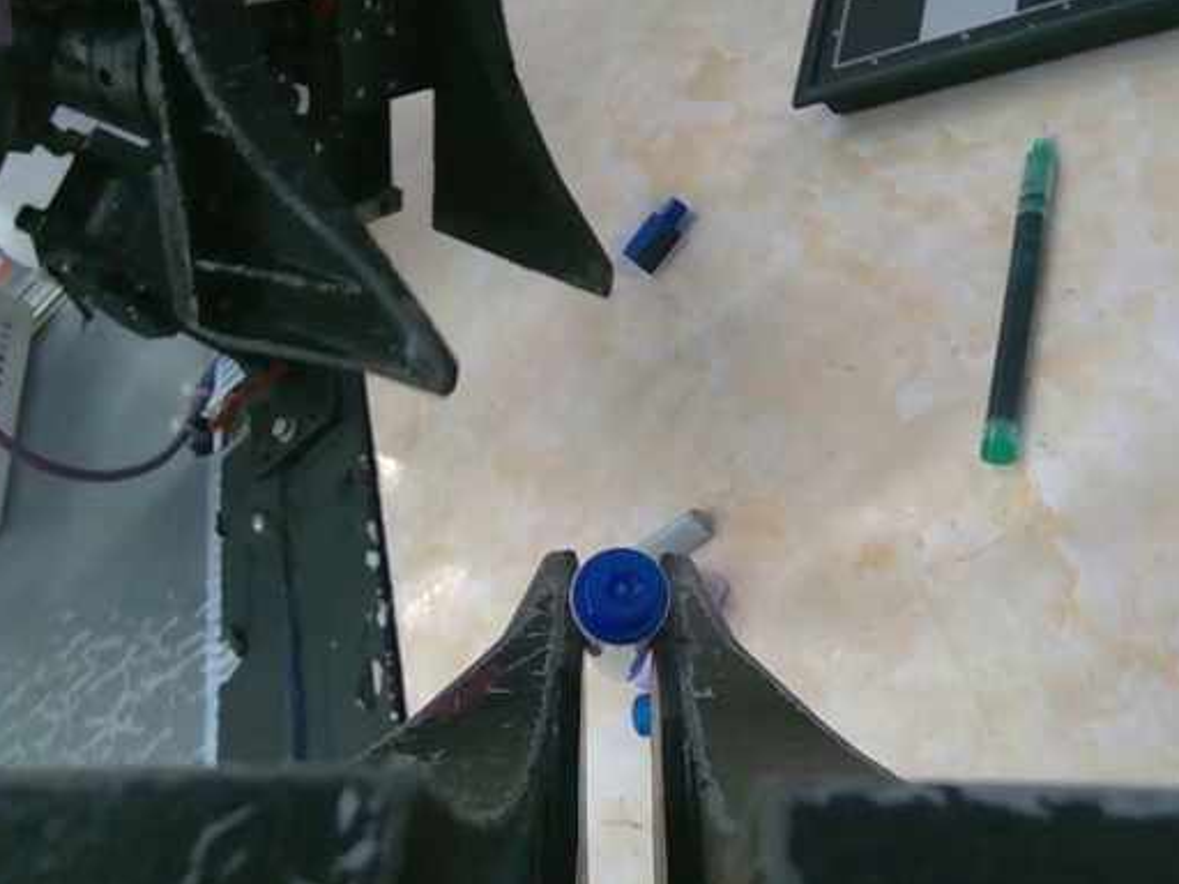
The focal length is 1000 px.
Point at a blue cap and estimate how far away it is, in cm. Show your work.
Position in the image: (618, 595)
Edge pixels: (572, 597), (668, 597)
Span in pixels = 668 - 572 = 96 px
Real span ≈ 1.2 cm
Depth = focal length × real span / span in pixels = 1000 × 1.2 / 96 = 12.5 cm
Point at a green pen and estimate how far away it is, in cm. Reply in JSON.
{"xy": [1039, 169], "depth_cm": 33.0}
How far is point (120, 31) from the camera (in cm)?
30.8
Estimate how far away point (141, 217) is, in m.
0.488
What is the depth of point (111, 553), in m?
0.633
